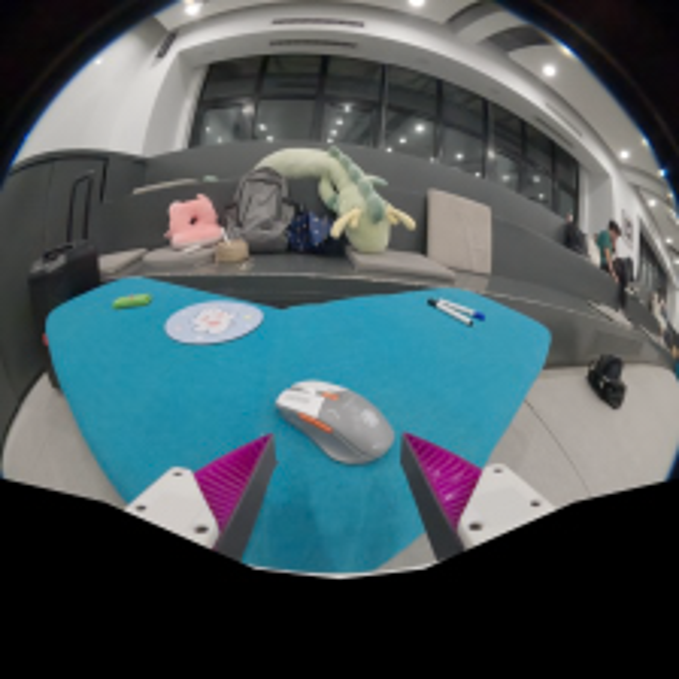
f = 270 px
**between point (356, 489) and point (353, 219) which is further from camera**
point (353, 219)

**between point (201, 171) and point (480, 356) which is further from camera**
point (201, 171)

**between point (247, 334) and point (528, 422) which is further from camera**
point (528, 422)

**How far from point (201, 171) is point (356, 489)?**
2140 millimeters

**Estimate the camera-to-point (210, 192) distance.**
1150 millimeters

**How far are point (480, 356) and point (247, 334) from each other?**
430 millimeters

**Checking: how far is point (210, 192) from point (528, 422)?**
1912 millimeters

